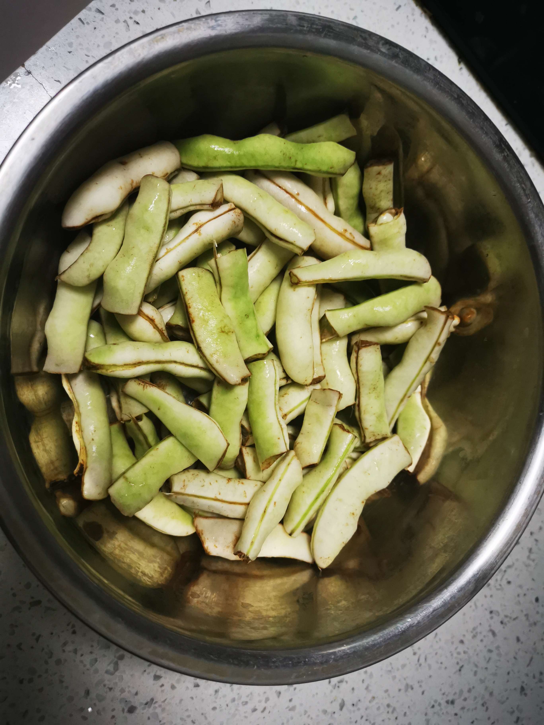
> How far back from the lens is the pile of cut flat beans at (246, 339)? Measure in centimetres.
24 cm.
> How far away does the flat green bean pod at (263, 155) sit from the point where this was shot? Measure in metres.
0.24 m.
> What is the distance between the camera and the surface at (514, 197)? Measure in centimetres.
24 cm.
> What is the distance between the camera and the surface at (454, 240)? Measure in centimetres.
27 cm.
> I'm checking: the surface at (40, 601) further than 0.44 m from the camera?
No.
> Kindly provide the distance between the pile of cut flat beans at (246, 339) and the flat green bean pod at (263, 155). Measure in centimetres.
7 cm.
